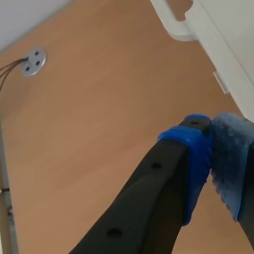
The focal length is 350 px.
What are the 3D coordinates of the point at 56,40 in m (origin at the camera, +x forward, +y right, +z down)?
(0.827, -0.158, -0.197)

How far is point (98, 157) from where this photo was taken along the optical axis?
650 mm

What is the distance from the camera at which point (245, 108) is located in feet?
1.010

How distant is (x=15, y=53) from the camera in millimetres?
889

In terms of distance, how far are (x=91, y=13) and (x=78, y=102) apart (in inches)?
8.72

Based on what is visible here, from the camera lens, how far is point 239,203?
0.102 m

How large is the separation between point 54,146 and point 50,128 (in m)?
0.044

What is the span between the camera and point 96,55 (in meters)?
0.745

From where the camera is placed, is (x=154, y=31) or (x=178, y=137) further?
(x=154, y=31)

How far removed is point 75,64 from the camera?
0.766m

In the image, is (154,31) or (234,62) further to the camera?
(154,31)

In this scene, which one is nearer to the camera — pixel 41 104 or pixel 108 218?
pixel 108 218

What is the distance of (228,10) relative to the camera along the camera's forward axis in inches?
14.00

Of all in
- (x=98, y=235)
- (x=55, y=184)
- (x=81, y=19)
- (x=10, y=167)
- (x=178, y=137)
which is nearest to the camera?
(x=98, y=235)

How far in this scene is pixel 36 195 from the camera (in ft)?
2.274

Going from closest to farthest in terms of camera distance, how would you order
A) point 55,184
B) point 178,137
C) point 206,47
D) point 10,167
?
point 178,137 < point 206,47 < point 55,184 < point 10,167

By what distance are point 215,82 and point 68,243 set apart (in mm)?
369

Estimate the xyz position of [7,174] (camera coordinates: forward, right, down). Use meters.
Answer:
(0.759, -0.239, 0.097)

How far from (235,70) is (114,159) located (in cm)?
34.9

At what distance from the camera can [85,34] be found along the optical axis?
785mm

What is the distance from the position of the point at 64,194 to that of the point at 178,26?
15.52 inches

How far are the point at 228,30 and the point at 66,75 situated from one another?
0.479 meters

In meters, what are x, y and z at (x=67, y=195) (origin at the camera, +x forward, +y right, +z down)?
(0.656, -0.105, 0.122)
